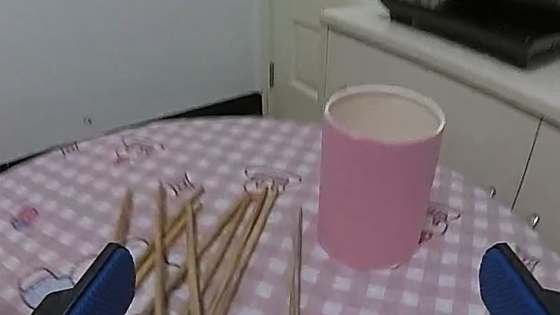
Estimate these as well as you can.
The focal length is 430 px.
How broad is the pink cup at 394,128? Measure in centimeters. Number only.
7.4

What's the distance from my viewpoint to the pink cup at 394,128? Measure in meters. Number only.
0.316

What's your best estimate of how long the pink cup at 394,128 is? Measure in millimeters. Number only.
133

